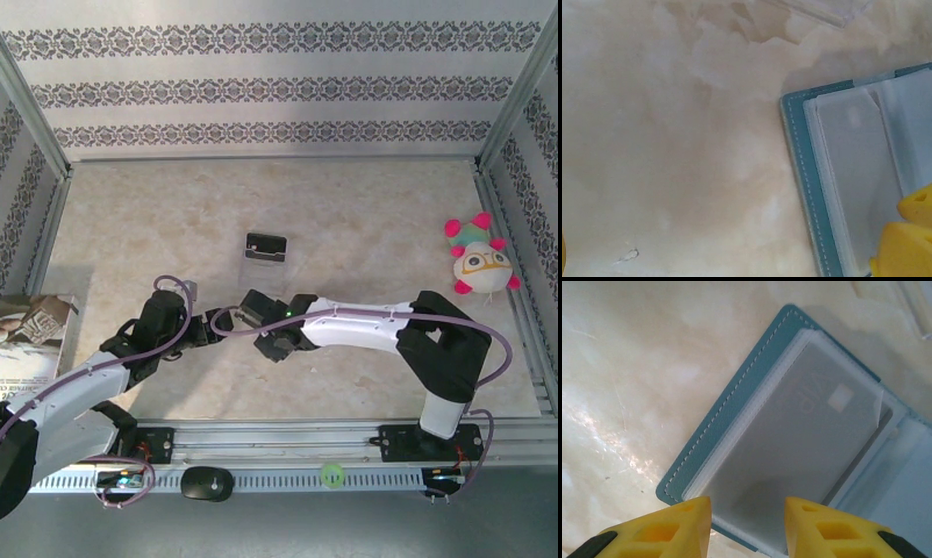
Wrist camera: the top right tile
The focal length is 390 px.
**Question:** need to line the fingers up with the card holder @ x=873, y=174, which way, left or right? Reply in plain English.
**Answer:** The answer is right.

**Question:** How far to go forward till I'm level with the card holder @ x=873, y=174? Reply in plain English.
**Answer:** About 10.4 cm.

